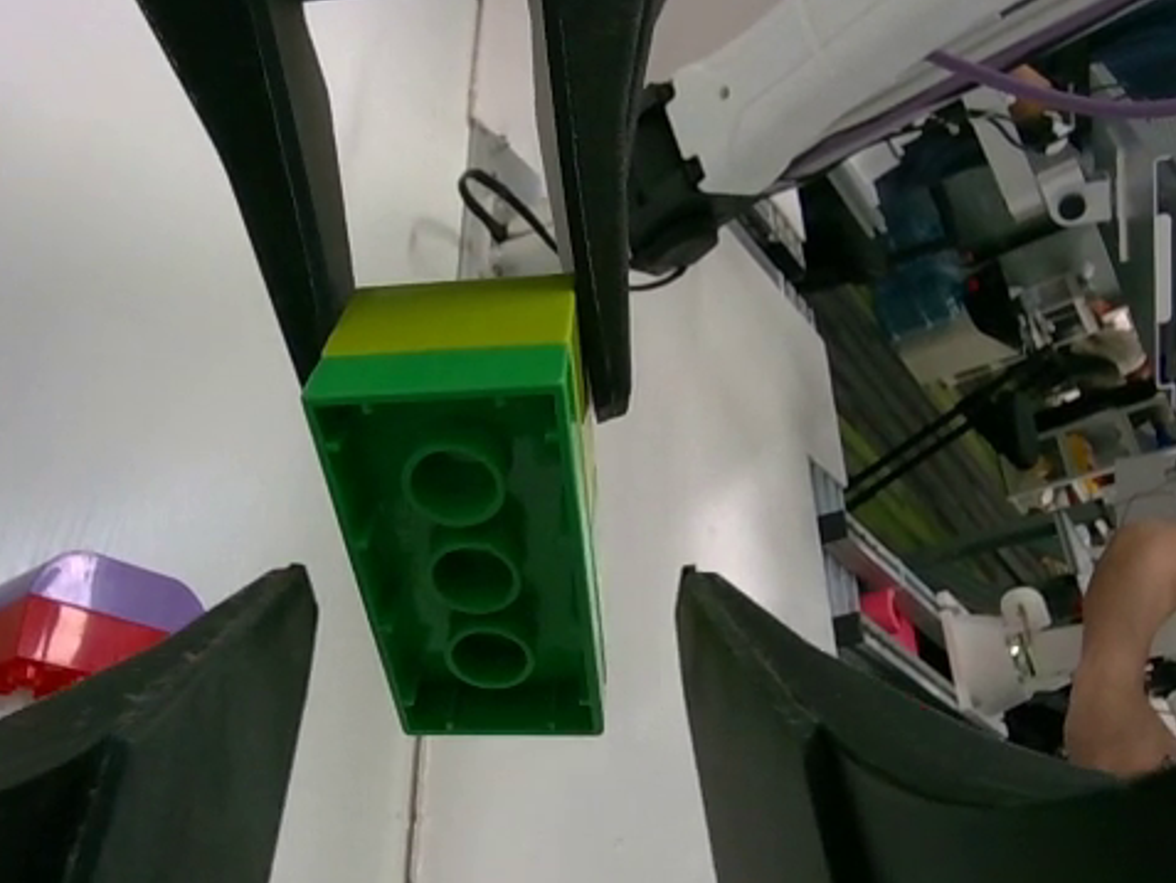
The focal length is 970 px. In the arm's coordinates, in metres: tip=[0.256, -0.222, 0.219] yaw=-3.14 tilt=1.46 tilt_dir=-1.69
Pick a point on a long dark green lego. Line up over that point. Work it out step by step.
Long dark green lego: pixel (452, 450)
Where the gripper would land: (490, 595)
Error right in the picture ≈ -0.029 m
Error up in the picture ≈ 0.003 m
Picture right, in the arm's axes = (cos(yaw), sin(yaw)) = (cos(-3.14), sin(-3.14)) = (-1.000, -0.002)
Picture up, in the arm's axes = (-sin(yaw), cos(yaw)) = (0.002, -1.000)
Move = error right * picture right + error up * picture up = -0.029 * (-1.000, -0.002) + 0.003 * (0.002, -1.000) = (0.029, -0.003) m
Goal = tip + move = (0.256, -0.222) + (0.029, -0.003) = (0.285, -0.225) m
Length of the move = sqrt(0.029^2 + (-0.003)^2) = 0.029 m
Lined up to begin with (within 0.02 m)? 0.029 >= 0.02, so no
